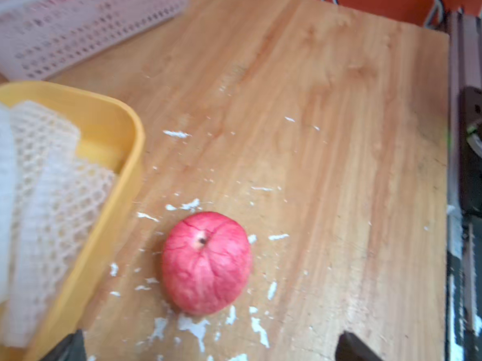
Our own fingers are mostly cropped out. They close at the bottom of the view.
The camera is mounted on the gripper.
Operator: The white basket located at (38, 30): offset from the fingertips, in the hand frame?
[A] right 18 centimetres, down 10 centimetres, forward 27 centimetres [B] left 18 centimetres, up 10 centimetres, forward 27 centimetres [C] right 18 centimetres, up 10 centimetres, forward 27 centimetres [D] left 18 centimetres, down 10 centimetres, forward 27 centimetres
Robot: B
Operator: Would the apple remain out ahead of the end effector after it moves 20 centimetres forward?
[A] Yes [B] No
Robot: B
